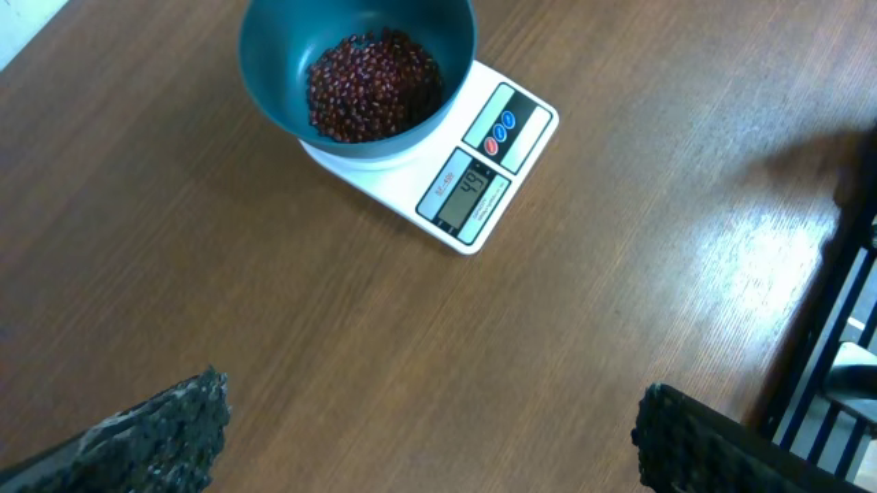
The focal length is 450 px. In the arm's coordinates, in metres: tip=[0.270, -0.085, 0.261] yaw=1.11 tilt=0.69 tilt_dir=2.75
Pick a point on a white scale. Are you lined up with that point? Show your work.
White scale: at (495, 151)
Going straight down, the gripper lands at: (455, 366)
Offset right in the image ≈ 0.033 m
Offset up in the image ≈ 0.179 m
Image right, in the arm's axes = (cos(yaw), sin(yaw)) = (cos(1.11), sin(1.11)) = (0.445, 0.896)
Image up, in the arm's axes = (-sin(yaw), cos(yaw)) = (-0.896, 0.445)
Move = offset right × image right + offset up × image up = 0.033 × (0.445, 0.896) + 0.179 × (-0.896, 0.445) = (-0.146, 0.109) m
New position = tip + move = (0.270, -0.085) + (-0.146, 0.109) = (0.124, 0.024) m
Length of the move = √((-0.146)² + 0.109²) = 0.182 m
Lined up (within 0.02 m)? 0.182 ≥ 0.02, so no
